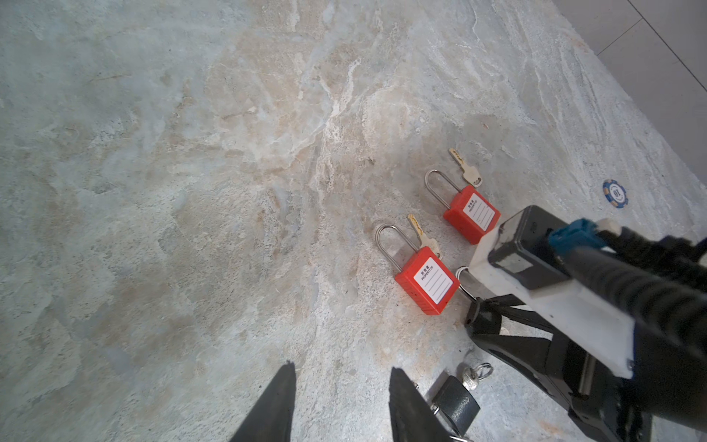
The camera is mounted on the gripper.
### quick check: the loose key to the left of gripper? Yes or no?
No.

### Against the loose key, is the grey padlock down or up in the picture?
down

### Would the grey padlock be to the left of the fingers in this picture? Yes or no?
No.

